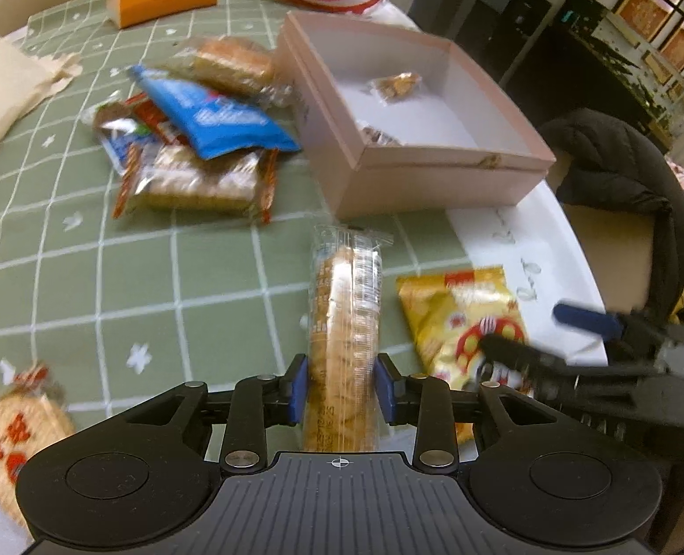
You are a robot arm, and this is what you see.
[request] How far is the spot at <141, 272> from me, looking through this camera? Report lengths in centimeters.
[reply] Roughly 16.5 cm.
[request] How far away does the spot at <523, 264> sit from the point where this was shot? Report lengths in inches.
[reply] Roughly 9.9 in.
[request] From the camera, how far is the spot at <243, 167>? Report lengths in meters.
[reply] Roughly 0.189 m.
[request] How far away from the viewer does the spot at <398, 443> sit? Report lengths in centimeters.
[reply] Roughly 16.2 cm.
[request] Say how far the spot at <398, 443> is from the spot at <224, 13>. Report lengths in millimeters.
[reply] Roughly 526 mm.
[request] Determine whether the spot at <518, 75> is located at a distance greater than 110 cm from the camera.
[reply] Yes.
